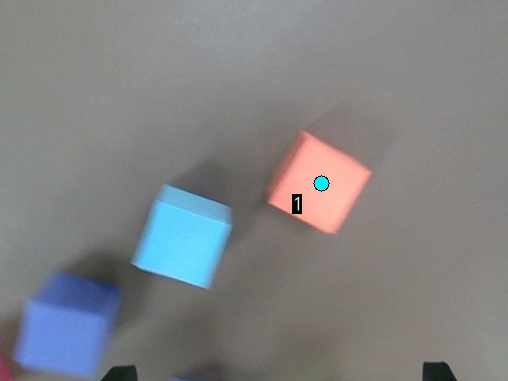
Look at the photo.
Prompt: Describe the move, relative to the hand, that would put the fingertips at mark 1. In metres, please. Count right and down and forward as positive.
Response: [+0.021, -0.044, +0.242]

